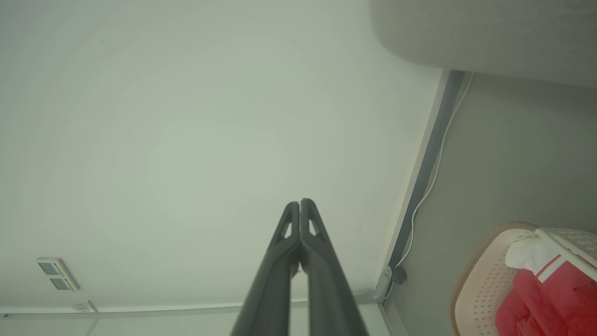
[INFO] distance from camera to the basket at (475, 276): 16.7 in
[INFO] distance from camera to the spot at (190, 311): 38.5 in
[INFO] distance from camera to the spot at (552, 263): 12.6 in
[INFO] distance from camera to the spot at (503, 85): 20.1 in
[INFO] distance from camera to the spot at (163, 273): 33.9 in
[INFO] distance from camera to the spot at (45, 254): 30.2 in
